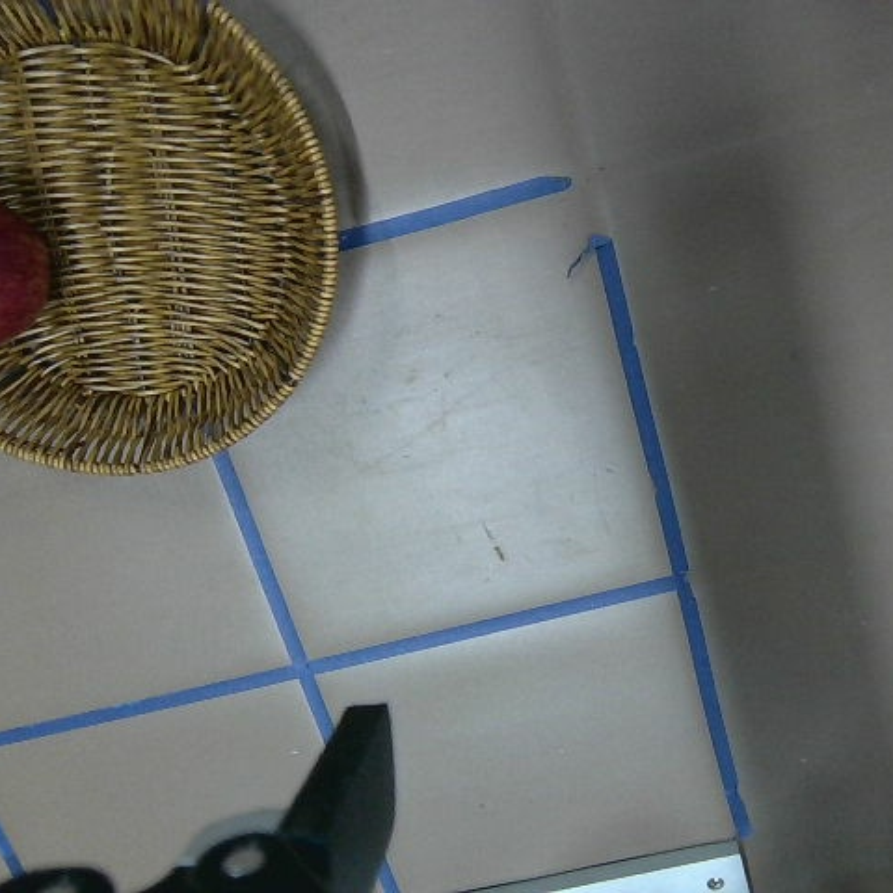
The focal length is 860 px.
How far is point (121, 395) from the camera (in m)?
0.47
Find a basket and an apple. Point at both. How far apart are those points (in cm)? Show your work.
Basket: pixel (138, 129), depth ≈ 42.7 cm
Apple: pixel (6, 250), depth ≈ 40.1 cm
Gap across the image ≈ 8.2 cm
Depth gap = 42.7 - 40.1 = 2.6 cm
Straight-line distance = sqrt(gap across the image^2 + depth gap^2) = sqrt(8.2^2 + 2.6^2) = 8.6 cm
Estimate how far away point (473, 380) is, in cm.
47.3
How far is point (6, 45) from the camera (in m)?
0.41
